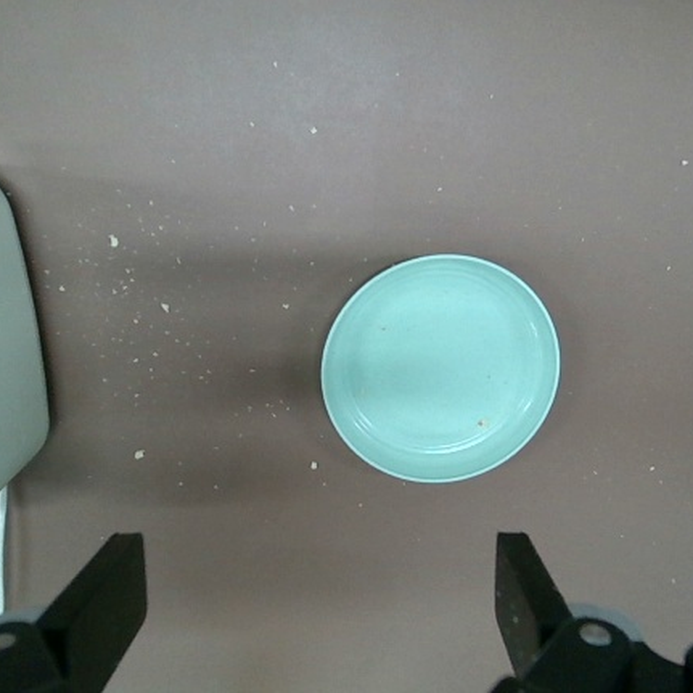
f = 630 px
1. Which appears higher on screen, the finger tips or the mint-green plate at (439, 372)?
In the shot, the mint-green plate at (439, 372) appears higher than the finger tips.
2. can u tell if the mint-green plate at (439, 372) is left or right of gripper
Relative to the end effector, the mint-green plate at (439, 372) falls on the right.
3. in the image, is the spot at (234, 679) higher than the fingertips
No.
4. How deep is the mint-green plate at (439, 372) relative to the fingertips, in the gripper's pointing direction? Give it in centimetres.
Depth-wise, along the approach, the mint-green plate at (439, 372) lies in front of the fingers by 36.8 centimetres.
